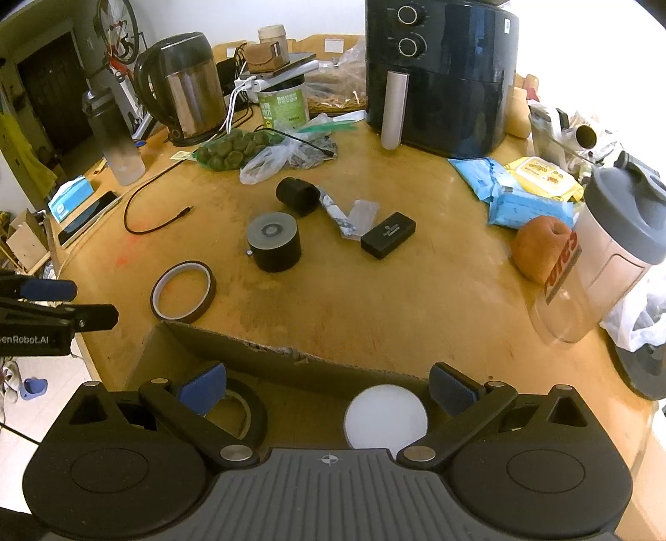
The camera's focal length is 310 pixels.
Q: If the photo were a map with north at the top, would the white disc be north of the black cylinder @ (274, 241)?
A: No
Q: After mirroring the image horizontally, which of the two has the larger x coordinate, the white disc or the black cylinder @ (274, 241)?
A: The black cylinder
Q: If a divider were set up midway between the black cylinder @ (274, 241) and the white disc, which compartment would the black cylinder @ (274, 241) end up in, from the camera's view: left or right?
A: Left
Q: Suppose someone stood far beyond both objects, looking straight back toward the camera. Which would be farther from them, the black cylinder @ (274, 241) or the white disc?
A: The white disc
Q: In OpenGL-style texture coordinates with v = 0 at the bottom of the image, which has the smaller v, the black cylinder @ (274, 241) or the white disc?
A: The white disc
